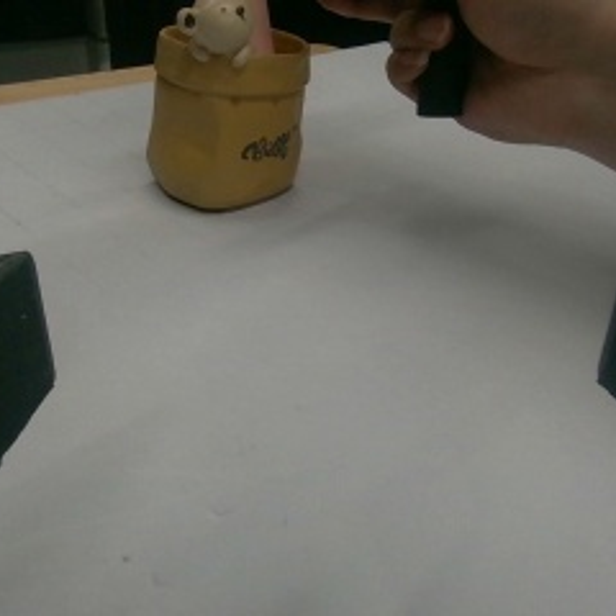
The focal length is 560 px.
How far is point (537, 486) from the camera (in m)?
0.18
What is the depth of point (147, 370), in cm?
19.7
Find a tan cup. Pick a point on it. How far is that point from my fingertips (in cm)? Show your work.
Where the fingertips would meet: at (322, 284), depth ≈ 10.8 cm
Tan cup: at (227, 119), depth ≈ 26.5 cm
Ahead = object depth - fingertip depth = 26.5 - 10.8 = 15.7 cm
Right of the fingertips ≈ -3.9 cm
Down from the fingertips ≈ -8.6 cm
Straight-line distance = √(ahead² + right² + down²) = √(15.7² + (-3.9)² + (-8.6)²) = 18.3 cm
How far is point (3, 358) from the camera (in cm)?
7.3
